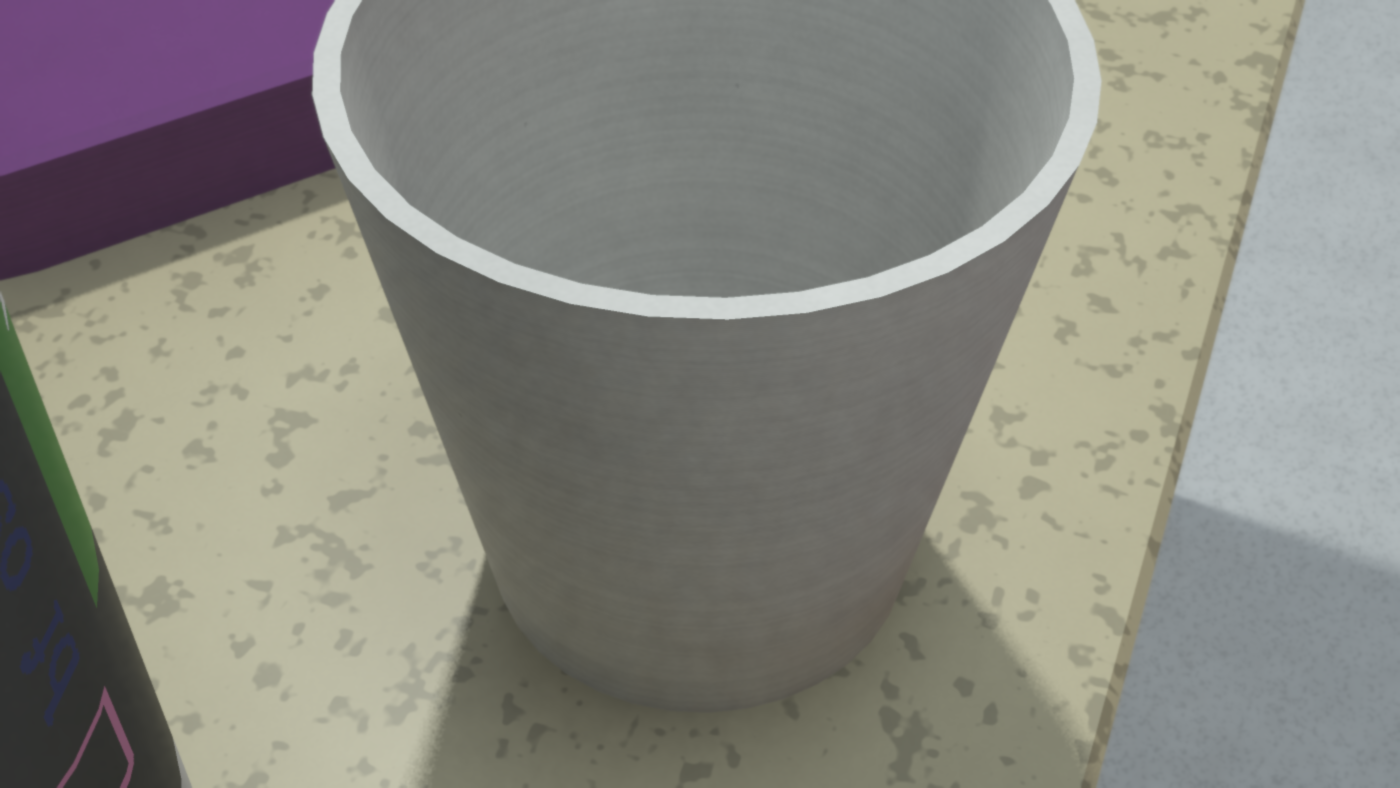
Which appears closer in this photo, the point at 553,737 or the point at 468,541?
the point at 553,737

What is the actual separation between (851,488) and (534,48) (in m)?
0.078

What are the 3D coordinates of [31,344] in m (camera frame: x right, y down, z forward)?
(-0.111, -0.008, 0.291)

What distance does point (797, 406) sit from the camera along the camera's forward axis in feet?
0.601

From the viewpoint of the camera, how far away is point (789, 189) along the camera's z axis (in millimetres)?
256

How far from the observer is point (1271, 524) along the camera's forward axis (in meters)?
1.320

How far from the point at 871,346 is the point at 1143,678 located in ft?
3.624

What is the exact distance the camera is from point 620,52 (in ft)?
0.797

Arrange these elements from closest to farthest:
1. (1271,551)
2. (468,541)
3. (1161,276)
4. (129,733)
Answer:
(129,733) < (468,541) < (1161,276) < (1271,551)

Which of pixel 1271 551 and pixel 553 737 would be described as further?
pixel 1271 551

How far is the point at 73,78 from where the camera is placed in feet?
1.104

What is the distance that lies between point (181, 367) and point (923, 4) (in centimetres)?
13.8

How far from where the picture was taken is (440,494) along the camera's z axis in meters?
0.270

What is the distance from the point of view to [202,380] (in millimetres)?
286

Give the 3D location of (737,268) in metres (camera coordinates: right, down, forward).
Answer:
(0.006, -0.019, 0.267)

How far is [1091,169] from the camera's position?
325 mm

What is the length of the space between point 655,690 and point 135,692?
0.354ft

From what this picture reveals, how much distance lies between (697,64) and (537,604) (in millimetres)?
78

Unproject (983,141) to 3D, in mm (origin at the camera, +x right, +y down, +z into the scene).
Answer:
(36, -32, 225)

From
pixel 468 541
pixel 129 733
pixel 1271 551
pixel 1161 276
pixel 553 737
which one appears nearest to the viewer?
pixel 129 733

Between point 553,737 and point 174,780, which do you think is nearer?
point 174,780

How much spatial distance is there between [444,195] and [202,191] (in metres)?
0.097

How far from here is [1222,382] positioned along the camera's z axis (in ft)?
4.662
